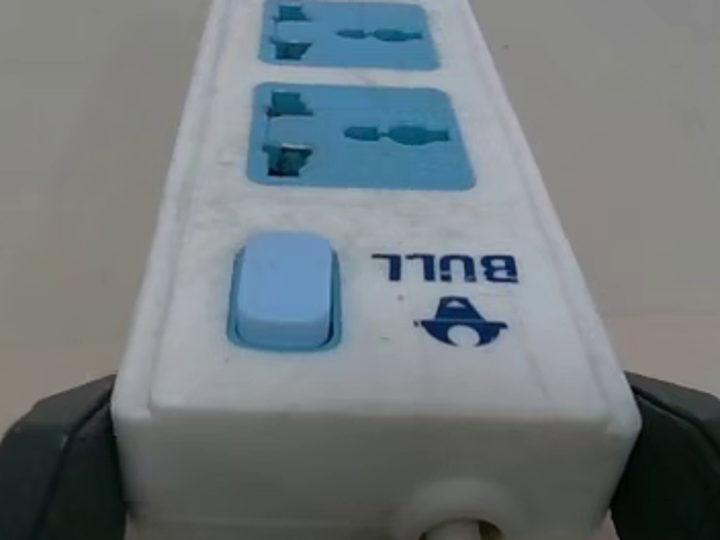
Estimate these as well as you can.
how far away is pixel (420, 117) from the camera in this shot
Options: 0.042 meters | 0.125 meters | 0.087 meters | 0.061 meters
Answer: 0.125 meters
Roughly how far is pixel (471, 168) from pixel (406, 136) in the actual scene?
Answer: 0.014 meters
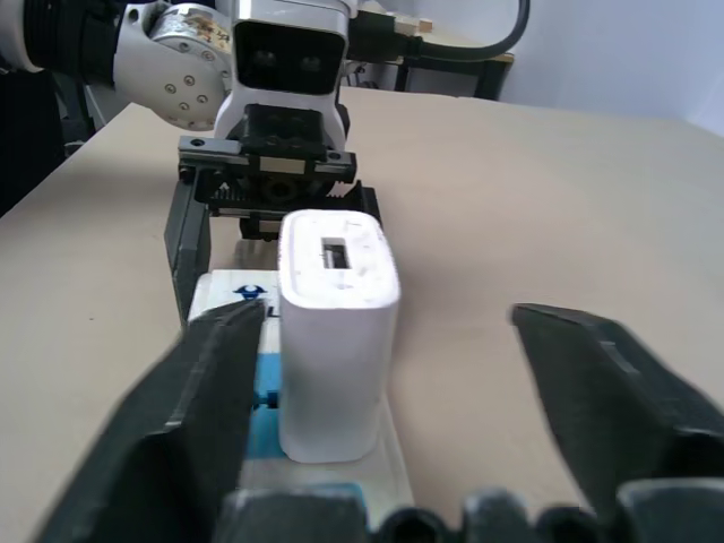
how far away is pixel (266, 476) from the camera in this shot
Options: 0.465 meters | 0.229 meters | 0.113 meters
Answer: 0.113 meters
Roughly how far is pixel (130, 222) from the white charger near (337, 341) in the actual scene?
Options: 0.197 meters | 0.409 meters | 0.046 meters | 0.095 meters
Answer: 0.197 meters
